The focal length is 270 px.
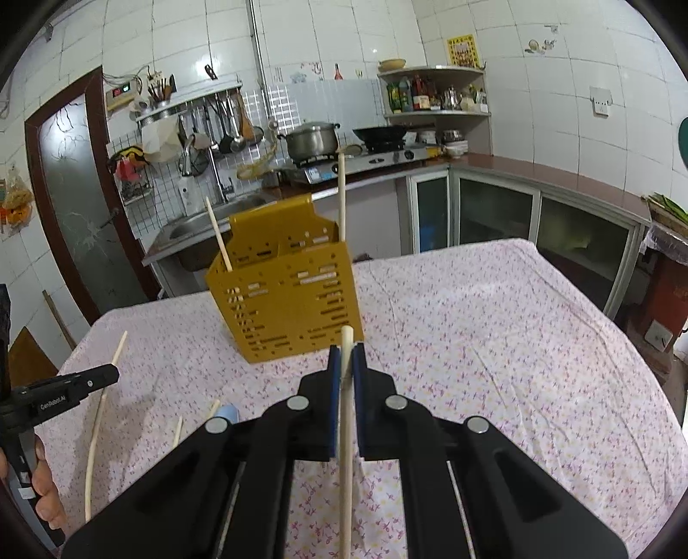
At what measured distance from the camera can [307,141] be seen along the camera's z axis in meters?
1.087

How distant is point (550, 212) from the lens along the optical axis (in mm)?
898

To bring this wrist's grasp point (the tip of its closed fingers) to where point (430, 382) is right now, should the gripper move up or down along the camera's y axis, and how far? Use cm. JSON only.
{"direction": "down", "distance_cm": 6.6}

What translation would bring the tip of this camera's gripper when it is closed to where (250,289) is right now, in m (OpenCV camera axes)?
(-0.099, -0.029, 0.132)

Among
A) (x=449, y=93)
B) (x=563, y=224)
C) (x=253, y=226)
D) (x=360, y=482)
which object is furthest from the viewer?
(x=449, y=93)

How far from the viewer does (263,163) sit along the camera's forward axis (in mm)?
1338

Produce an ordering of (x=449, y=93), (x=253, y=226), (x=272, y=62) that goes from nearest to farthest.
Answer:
(x=253, y=226) → (x=272, y=62) → (x=449, y=93)

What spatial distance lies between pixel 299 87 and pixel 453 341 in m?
1.621

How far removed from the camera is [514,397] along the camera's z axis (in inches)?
7.97

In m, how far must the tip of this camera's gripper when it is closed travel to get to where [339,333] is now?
0.182

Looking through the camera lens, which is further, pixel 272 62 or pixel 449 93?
pixel 449 93

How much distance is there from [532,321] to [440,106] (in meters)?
1.723

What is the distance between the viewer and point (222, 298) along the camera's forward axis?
26.1 centimetres

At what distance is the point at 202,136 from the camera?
96.7 centimetres

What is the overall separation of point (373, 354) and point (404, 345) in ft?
0.125

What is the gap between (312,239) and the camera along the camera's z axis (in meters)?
0.326

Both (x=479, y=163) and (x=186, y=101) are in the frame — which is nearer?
(x=186, y=101)

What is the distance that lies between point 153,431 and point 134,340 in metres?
0.241

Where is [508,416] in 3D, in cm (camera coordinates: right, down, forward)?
(15.2, 12.5, 18.9)

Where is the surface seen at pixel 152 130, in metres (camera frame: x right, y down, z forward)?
(-0.923, -0.724, 0.858)

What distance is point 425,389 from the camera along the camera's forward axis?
0.790 ft

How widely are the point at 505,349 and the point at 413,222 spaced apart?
3.796ft

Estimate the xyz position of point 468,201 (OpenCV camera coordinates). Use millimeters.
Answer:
(685, -452, 1315)

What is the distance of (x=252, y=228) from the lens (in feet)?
1.001

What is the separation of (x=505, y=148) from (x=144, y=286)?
98.83 inches

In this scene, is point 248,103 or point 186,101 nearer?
point 186,101

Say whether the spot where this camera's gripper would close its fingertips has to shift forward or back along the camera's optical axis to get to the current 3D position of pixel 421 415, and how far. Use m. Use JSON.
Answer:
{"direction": "back", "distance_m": 0.062}
